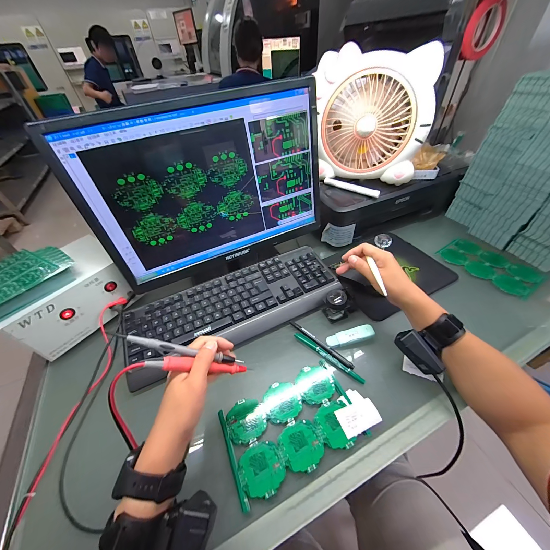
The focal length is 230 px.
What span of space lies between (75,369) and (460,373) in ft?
2.269

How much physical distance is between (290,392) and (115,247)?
391 millimetres

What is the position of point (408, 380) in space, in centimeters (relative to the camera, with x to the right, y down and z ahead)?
(21.6, 17.0, 38.0)

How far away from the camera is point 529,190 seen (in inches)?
19.68

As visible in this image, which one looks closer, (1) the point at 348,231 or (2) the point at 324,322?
(2) the point at 324,322

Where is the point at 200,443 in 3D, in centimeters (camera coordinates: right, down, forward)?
(-10.9, 24.7, 34.5)

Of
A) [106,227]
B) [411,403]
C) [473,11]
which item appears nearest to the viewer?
[411,403]

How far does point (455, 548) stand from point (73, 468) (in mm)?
652

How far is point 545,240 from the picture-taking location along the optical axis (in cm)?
50.3

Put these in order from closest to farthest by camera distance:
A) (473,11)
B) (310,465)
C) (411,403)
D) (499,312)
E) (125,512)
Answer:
(125,512) → (310,465) → (411,403) → (499,312) → (473,11)

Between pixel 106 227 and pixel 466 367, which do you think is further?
pixel 106 227

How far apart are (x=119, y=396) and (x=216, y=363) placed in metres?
0.225

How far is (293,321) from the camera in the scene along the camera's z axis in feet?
1.541

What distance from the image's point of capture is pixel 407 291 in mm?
376

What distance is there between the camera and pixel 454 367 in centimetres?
34.8

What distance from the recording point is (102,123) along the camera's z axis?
1.089 feet

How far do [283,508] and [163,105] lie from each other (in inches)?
22.77

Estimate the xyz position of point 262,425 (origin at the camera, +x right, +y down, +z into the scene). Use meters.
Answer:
(-0.019, 0.220, 0.344)

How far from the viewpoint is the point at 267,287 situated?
50.2 centimetres

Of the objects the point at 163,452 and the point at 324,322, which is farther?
the point at 324,322

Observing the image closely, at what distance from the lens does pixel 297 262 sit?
21.46 inches

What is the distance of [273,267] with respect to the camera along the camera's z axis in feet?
1.754

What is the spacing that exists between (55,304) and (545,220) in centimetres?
96.8
